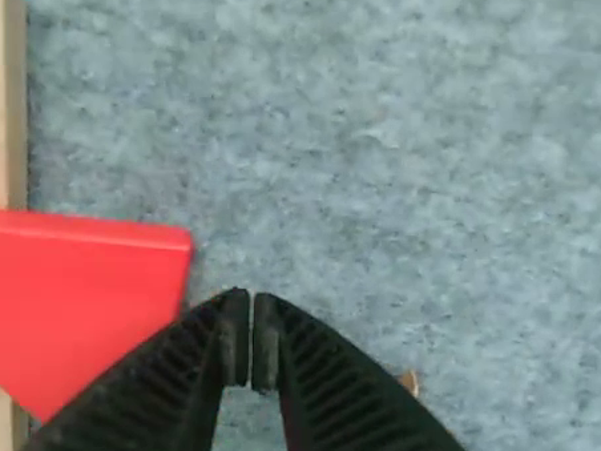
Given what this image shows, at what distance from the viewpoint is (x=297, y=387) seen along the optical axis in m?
0.100

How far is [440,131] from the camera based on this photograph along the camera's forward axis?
0.117 m

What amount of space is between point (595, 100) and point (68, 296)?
109mm

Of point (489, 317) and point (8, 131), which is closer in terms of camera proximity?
point (8, 131)

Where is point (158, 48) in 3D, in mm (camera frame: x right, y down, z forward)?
(-27, -33, 111)

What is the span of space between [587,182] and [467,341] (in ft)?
0.140

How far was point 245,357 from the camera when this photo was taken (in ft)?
0.393

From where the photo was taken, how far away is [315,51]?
0.364 feet

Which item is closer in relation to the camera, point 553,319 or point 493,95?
point 493,95

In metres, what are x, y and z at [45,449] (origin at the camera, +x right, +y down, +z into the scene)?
(-0.034, 0.030, 0.082)

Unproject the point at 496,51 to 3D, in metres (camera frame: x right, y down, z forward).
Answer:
(0.036, -0.032, 0.111)

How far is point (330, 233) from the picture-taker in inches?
4.96

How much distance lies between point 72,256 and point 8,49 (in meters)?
0.039

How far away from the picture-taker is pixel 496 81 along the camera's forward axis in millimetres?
113

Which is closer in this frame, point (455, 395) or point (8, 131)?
point (8, 131)

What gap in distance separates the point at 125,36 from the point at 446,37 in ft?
0.196

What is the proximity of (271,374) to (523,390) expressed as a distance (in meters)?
0.065

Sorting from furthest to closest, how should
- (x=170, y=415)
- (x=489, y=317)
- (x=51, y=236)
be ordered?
(x=489, y=317) > (x=51, y=236) > (x=170, y=415)

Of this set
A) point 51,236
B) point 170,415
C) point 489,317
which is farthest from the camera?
point 489,317

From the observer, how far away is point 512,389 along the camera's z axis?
14.3cm

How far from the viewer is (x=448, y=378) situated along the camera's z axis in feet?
0.464

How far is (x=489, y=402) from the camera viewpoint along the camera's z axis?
14.4cm
